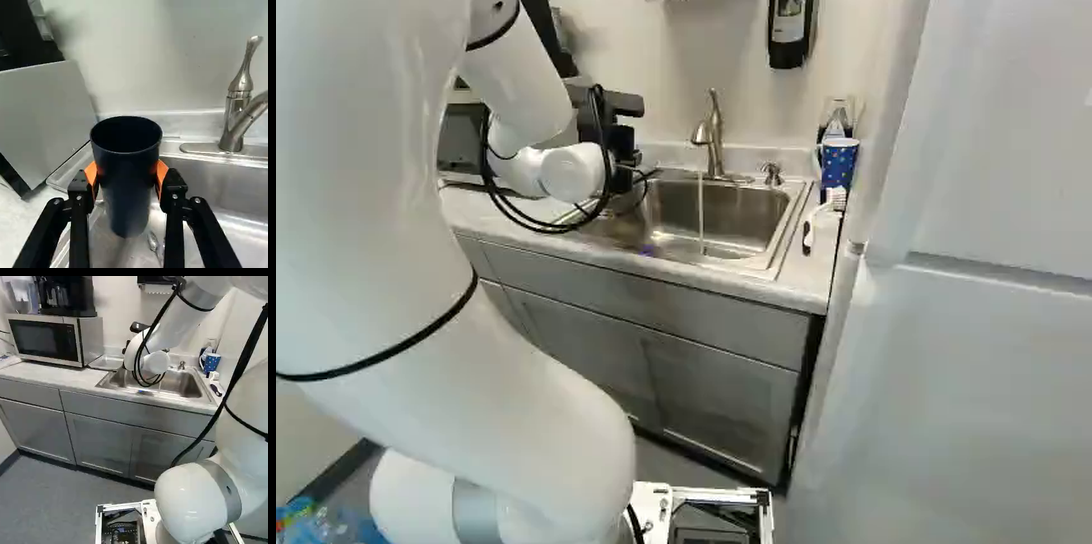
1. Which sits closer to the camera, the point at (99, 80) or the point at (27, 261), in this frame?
the point at (27, 261)
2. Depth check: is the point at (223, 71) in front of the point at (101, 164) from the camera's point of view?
no
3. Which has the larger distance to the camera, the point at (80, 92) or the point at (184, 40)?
the point at (80, 92)
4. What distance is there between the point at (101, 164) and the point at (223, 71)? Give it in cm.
45.5 centimeters
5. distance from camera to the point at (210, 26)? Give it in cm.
36.6 centimeters
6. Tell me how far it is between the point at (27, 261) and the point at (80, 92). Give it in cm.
50.0 centimeters
